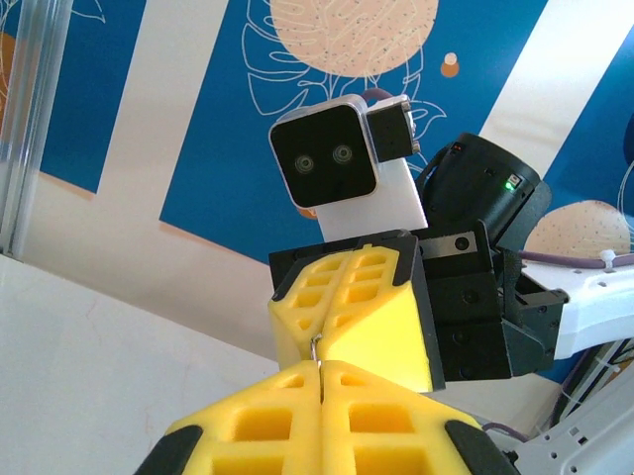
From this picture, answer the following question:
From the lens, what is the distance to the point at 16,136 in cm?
59.7

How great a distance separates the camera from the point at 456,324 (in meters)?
0.166

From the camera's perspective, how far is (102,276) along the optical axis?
68.6 cm

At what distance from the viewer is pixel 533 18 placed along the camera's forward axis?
546 millimetres

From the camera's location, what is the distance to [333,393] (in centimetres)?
7.4

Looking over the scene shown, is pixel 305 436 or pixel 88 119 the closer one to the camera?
pixel 305 436

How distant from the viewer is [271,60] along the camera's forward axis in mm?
578

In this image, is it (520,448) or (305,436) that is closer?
(305,436)

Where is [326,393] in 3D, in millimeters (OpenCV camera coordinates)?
(2, 30, 74)

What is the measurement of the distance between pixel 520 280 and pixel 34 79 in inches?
27.44

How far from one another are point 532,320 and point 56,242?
729mm

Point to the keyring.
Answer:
(313, 349)

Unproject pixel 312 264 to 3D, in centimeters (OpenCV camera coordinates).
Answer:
(-0.2, 1.1, 15.7)

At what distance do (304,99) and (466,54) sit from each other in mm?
244

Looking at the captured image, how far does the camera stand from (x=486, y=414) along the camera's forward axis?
728mm

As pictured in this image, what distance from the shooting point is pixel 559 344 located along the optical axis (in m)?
0.267

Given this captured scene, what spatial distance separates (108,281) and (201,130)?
321 mm

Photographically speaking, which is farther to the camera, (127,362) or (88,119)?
(88,119)
